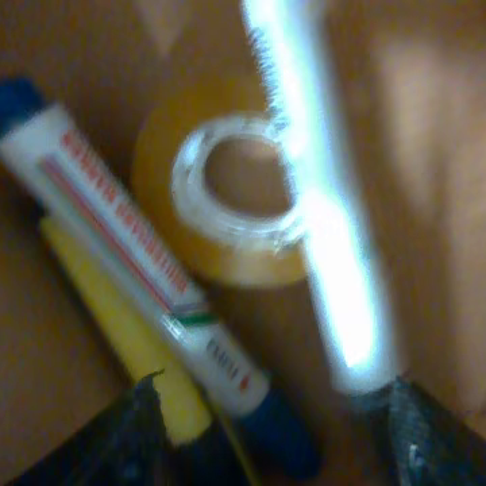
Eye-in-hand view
Quick one: lateral offset from the jaws to the yellow highlighter? Measure in cm. Round it.
left: 2

Give me the depth of the yellow highlighter. Measure in cm. Round it.
13

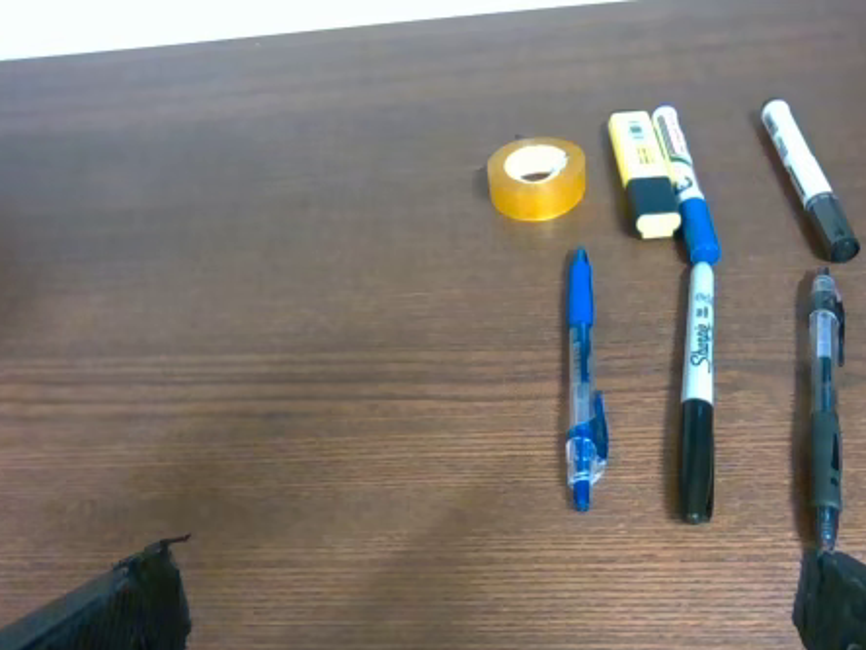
Quick one: lateral offset from the jaws to the blue pen near (588, 432)? Measure in cm. Round it.
right: 3

Give me the depth of the tape roll. Measure in cm. Round it.
35

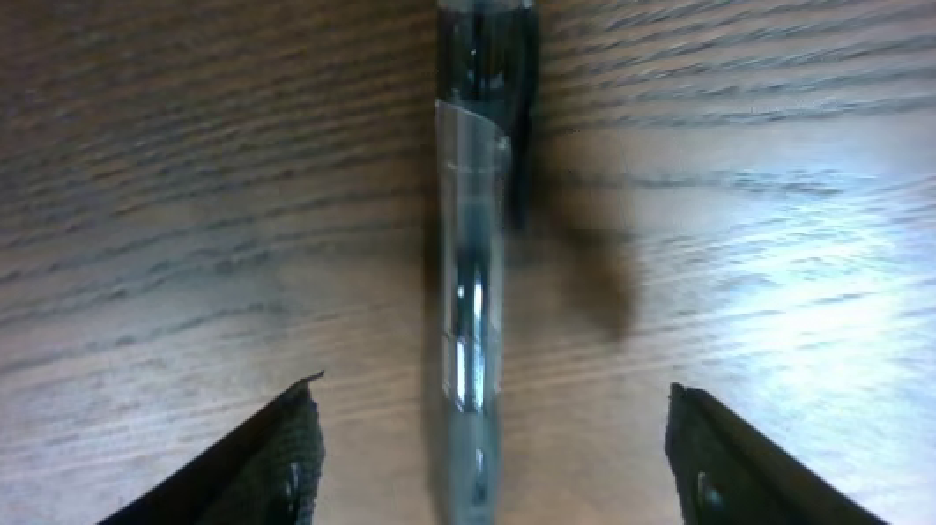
Give me the depth of the dark pen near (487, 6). Measure in cm. Round it.
8

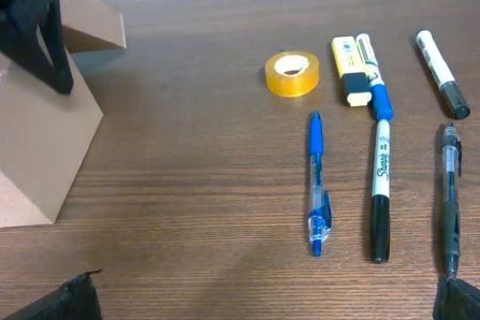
Give me the depth of the black-capped marker near (449, 88). Measure in cm. Round it.
32

